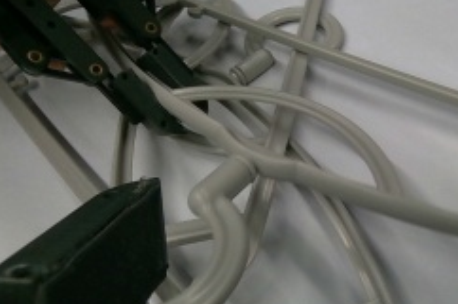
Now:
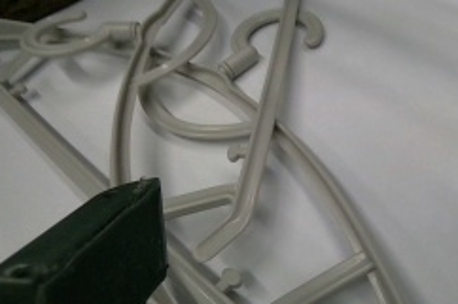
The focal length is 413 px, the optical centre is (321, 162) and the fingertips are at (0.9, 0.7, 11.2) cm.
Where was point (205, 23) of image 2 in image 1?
[220, 20]
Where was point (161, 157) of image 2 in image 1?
[166, 168]
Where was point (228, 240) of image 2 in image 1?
[236, 267]
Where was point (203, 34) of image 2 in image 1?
[217, 32]
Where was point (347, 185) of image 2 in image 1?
[363, 220]
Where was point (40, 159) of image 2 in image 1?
[39, 160]
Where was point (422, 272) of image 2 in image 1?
out of view
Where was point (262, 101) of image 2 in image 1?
[276, 113]
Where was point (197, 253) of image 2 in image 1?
[201, 286]
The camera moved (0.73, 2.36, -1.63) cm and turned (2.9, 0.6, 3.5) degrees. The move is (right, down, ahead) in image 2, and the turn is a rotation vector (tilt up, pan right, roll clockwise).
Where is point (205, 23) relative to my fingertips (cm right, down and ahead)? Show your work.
Match in image 1: (220, 20)
Lens distortion: small
Corrected for the turn = (220, 20) rotated by (-2.9, -0.6, -3.5) degrees = (209, 49)
Shift in y = 49 - 23 = 26 px
Pixels from centre = 49 - 162 = -113 px
Depth = (focal length × move down - pixels from centre × move ahead) / shift = (413 × 2.36 - (-113) × (-1.63)) / 26 = (974.68 - 184.19) / 26 = 790.49 / 26 = 30.4 cm
Right of the camera = (x - centre x) × depth / focal length = (205 - 321) × 30.4 / 413 = -8.5 cm
Down from the camera = (y - centre y) × depth / focal length = (23 - 162) × 30.4 / 413 = -10.2 cm
From the fingertips = (right, down, depth) - fingertips = (-8.5, -10.2, 30.4) - (0.9, 0.7, 11.2) = (-9.4, -10.9, 19.2) cm
Would closing now pinch that exact spot? no
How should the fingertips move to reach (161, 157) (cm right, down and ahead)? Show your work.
Match in image 1: (166, 168)
Lens distortion: small
Corrected for the turn = (166, 168) rotated by (-2.9, -0.6, -3.5) degrees = (162, 199)
Shift in y = 199 - 157 = 42 px
Pixels from centre = 199 - 162 = 37 px
Depth = (focal length × move down - pixels from centre × move ahead) / shift = (413 × 2.36 - 37 × (-1.63)) / 42 = (974.68 - (-60.31)) / 42 = 1034.99 / 42 = 24.6 cm
Right of the camera = (x - centre x) × depth / focal length = (161 - 321) × 24.6 / 413 = -9.5 cm
Down from the camera = (y - centre y) × depth / focal length = (157 - 162) × 24.6 / 413 = -0.3 cm
From the fingertips = (right, down, depth) - fingertips = (-9.5, -0.3, 24.6) - (0.9, 0.7, 11.2) = (-10.4, -1.0, 13.4) cm
Would closing now pinch that exact spot? no
